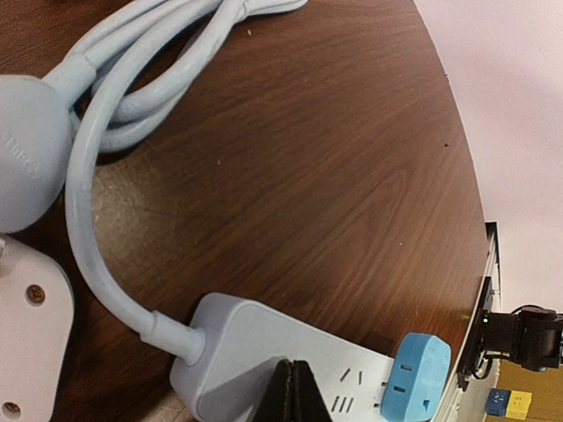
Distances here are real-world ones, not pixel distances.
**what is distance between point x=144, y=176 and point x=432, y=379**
About 19 centimetres, straight-line.

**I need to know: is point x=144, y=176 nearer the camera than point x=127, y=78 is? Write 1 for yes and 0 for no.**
0

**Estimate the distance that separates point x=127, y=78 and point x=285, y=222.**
~9 centimetres

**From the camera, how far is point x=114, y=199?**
Looks like 9 centimetres.

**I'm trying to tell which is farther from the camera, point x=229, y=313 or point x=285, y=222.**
It would be point x=285, y=222.

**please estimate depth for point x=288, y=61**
Its depth is about 14 centimetres.

